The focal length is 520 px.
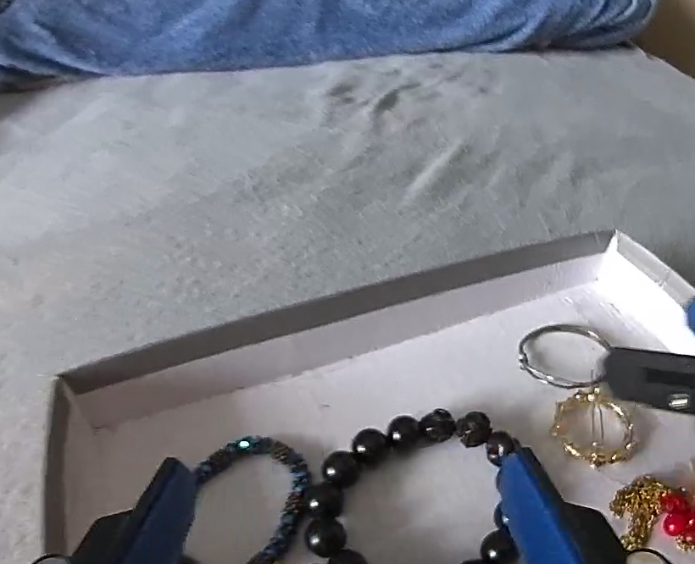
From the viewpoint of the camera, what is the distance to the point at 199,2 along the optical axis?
0.737 m

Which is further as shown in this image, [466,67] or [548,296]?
[466,67]

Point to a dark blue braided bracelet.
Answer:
[278,457]

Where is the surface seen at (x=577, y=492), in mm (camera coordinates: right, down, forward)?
(92, 82, 181)

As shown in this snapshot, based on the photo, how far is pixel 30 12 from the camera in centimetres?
66.3

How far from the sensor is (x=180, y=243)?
0.334 m

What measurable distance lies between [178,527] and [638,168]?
491mm

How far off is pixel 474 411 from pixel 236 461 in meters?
0.098

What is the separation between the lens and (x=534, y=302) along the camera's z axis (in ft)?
0.878

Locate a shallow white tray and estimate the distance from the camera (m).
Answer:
[350, 339], 0.236 m

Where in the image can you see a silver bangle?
(562, 356)

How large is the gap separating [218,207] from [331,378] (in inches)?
7.46

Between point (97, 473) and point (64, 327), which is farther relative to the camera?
point (64, 327)

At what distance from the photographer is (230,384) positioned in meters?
0.224

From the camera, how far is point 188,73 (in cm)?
73.7

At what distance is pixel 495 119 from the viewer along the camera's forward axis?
0.509 m

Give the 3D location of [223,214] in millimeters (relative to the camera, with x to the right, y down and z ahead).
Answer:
(-87, -48, 362)

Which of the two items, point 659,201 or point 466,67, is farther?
point 466,67

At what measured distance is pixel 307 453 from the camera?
20.2cm

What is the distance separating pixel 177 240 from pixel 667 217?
371mm
